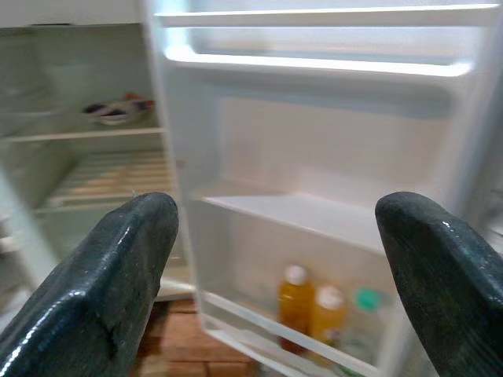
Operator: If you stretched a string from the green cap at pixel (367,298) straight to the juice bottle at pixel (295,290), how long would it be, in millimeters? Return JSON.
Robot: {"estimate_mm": 117}
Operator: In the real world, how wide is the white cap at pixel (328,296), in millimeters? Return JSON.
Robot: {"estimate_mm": 44}
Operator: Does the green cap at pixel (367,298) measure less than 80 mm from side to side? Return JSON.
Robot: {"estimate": true}
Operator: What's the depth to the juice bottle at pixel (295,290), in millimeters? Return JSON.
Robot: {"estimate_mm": 533}
